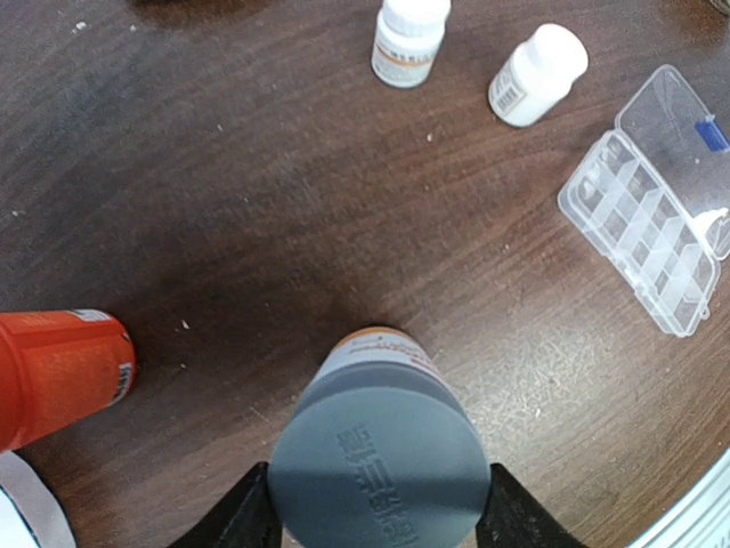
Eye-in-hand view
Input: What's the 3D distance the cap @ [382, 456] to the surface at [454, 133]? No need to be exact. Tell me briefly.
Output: ~7 in
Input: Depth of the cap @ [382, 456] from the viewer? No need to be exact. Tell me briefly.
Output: Estimated at 3 in.
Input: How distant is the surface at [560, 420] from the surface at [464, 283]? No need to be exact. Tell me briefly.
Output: Just about 4 in.
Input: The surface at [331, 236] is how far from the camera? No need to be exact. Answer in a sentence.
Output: That's 7 in.
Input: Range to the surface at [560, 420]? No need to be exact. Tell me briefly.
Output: 8 in.
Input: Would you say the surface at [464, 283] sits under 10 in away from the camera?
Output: yep
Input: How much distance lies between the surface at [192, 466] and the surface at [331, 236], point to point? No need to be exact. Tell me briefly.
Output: Best guess: 6 in.
